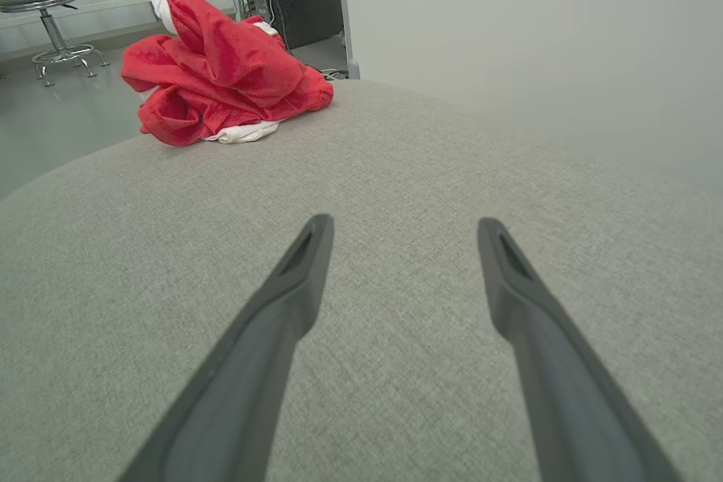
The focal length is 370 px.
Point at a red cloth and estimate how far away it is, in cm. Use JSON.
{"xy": [226, 76], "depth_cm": 34.0}
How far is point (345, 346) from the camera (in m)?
0.182
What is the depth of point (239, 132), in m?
0.367
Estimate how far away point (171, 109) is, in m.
0.354
